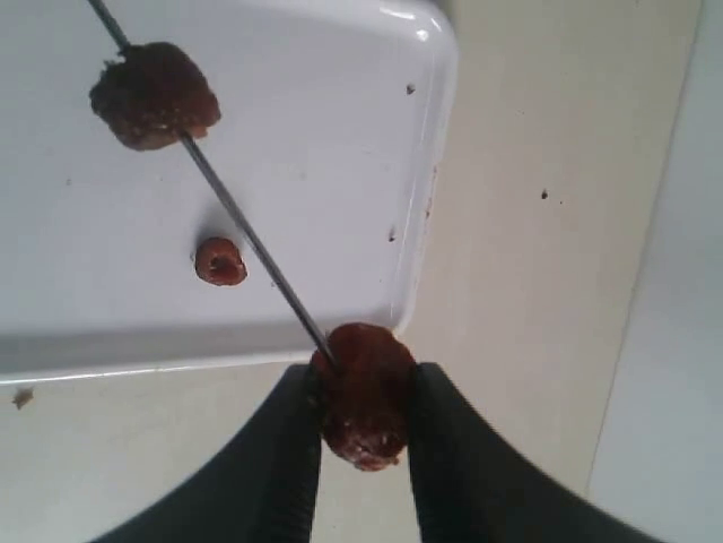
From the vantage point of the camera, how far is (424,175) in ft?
1.03

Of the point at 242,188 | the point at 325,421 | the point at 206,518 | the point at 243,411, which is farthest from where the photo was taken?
the point at 243,411

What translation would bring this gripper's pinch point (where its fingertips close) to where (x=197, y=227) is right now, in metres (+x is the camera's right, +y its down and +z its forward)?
(-0.080, -0.044, 0.150)

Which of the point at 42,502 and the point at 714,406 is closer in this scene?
the point at 42,502

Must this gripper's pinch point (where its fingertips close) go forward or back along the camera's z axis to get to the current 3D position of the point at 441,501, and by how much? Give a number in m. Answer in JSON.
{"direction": "back", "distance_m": 0.036}

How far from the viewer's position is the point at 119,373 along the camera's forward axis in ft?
0.89

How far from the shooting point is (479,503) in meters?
0.07

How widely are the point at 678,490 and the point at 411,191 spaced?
1.031ft

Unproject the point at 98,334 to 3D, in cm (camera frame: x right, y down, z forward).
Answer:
(-12.4, 4.0, 26.7)

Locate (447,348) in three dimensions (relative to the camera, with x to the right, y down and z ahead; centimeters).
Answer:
(5.8, 6.5, 36.8)

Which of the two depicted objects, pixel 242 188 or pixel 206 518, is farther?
pixel 242 188

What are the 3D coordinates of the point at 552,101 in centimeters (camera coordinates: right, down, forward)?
(11.8, -9.0, 34.1)

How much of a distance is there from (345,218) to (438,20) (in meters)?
0.11

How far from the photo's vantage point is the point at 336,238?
30.5cm

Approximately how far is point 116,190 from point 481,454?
0.22 metres

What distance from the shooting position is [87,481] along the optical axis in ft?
0.94

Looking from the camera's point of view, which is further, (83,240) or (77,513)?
(77,513)

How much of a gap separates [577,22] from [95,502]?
1.241ft

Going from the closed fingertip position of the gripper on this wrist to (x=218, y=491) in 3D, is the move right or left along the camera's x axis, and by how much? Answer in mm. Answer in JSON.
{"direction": "left", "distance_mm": 20}

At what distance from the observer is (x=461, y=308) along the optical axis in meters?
0.36

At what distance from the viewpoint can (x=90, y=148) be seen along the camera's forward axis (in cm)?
24.1

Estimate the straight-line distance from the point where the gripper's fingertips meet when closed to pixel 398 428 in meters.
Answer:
0.009

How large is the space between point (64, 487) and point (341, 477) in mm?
162

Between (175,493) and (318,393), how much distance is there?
0.135ft

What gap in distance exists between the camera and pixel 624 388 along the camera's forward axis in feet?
1.49

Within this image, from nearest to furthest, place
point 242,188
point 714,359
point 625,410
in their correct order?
point 242,188, point 714,359, point 625,410

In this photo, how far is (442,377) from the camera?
0.352 feet
